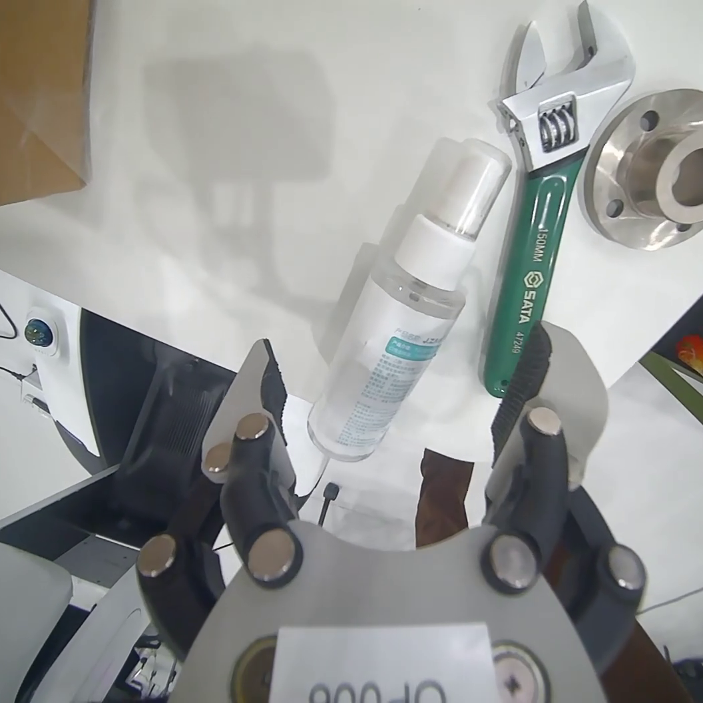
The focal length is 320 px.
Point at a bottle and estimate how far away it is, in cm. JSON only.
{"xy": [409, 303], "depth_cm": 11.6}
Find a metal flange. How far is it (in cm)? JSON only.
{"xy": [664, 167], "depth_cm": 9.5}
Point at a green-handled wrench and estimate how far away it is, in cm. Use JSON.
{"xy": [552, 116], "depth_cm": 10.3}
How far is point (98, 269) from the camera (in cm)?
15.5
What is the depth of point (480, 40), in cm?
10.2
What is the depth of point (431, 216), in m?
0.115
